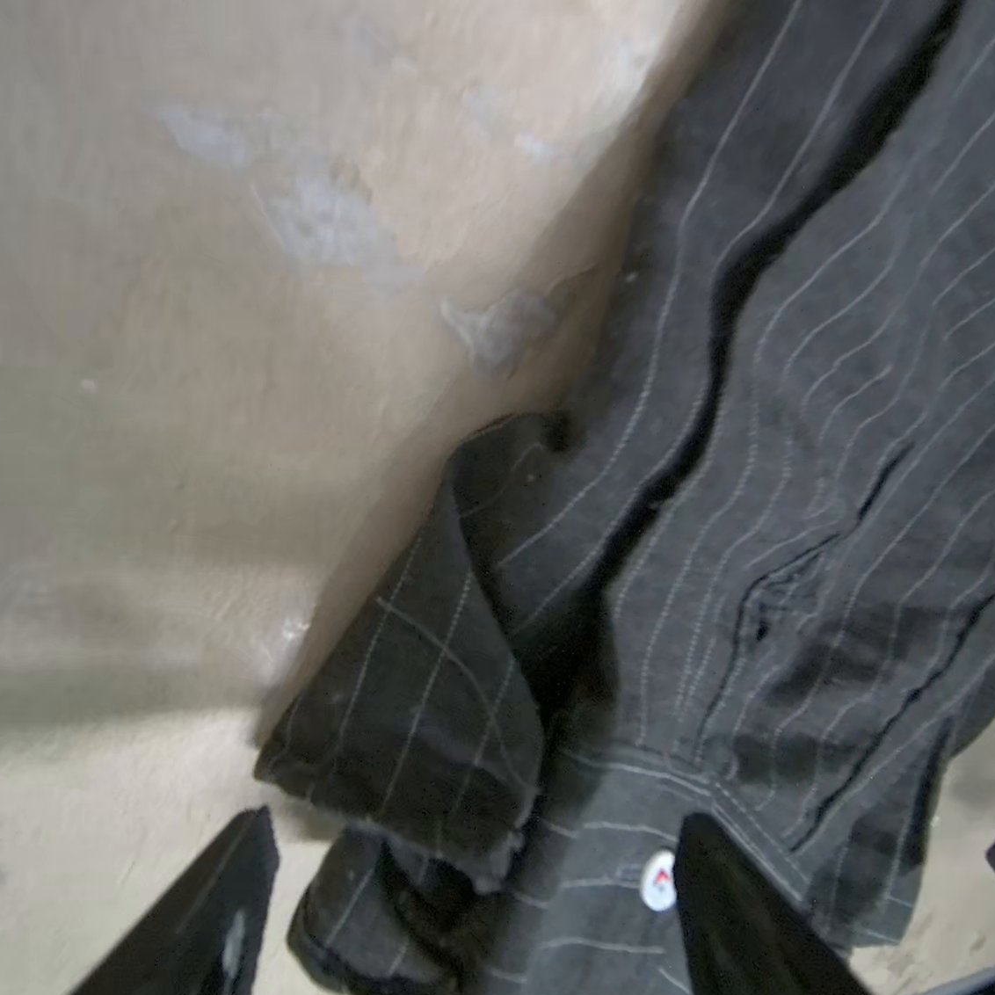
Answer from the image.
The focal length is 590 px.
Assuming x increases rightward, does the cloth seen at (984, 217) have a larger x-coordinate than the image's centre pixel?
yes
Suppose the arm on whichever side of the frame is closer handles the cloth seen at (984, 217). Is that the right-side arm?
yes
